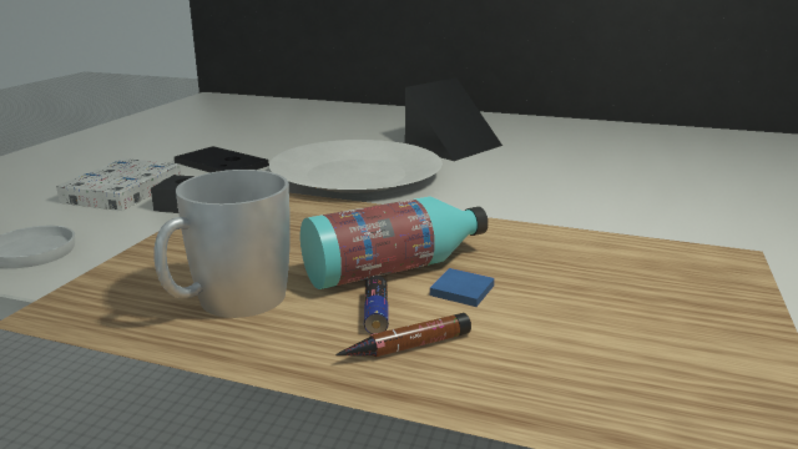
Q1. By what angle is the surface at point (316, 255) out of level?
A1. 90 degrees

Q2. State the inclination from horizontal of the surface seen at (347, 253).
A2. 75 degrees

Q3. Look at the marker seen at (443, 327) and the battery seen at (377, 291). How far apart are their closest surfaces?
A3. 1.5 cm

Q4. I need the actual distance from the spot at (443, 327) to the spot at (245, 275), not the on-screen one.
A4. 17.3 cm

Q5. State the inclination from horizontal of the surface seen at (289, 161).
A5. 21 degrees

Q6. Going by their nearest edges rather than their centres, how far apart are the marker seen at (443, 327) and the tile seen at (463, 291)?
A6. 3.9 cm

